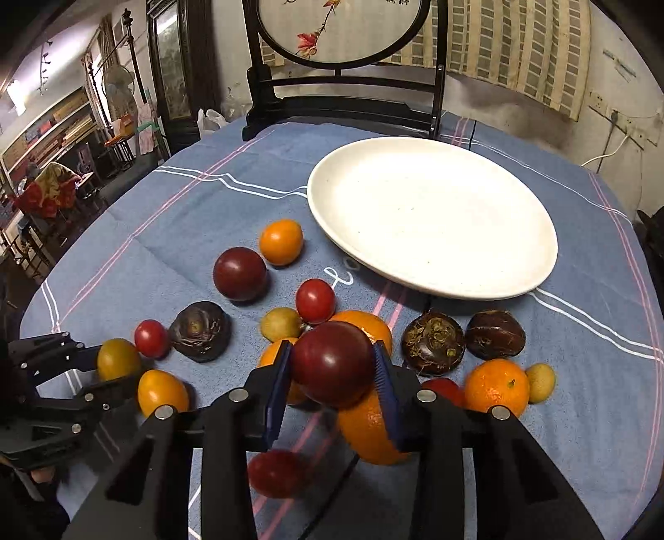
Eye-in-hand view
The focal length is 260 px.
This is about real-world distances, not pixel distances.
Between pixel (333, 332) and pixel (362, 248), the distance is 115 mm.
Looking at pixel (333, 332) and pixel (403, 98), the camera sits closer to pixel (333, 332).
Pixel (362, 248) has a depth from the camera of 209 mm.
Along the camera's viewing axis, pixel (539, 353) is 147 mm out.
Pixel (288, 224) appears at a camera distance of 203 mm.
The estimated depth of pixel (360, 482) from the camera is 113 mm.
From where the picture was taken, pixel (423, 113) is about 325 mm away.
